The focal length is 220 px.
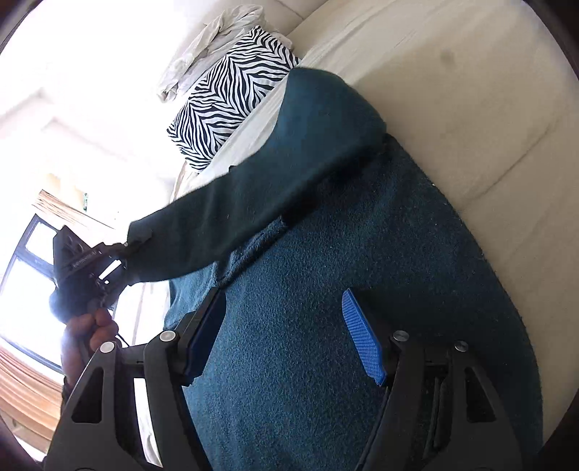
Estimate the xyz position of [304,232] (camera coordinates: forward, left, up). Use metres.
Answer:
(0.182, -0.018, -0.001)

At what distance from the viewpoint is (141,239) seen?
0.253m

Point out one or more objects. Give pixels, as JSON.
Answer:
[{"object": "sleeve", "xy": [271, 188]}, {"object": "bright window", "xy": [32, 290]}]

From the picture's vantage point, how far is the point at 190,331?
7.6 centimetres

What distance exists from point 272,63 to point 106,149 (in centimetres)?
228.5

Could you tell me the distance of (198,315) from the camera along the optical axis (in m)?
0.087

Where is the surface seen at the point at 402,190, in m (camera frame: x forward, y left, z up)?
(0.123, -0.076, 0.025)

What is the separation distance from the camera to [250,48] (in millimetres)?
573

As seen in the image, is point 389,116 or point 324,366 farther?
point 389,116

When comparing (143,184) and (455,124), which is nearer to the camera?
(455,124)

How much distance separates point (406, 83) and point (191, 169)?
3.874 ft

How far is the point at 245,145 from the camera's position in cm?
43.9

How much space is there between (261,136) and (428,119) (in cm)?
31.0

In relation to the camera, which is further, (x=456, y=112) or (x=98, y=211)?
(x=98, y=211)

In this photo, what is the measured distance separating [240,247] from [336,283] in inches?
4.90

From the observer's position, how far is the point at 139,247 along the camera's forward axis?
25.5 cm

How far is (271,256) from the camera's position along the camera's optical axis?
0.665ft

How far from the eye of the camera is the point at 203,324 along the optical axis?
8.2 centimetres
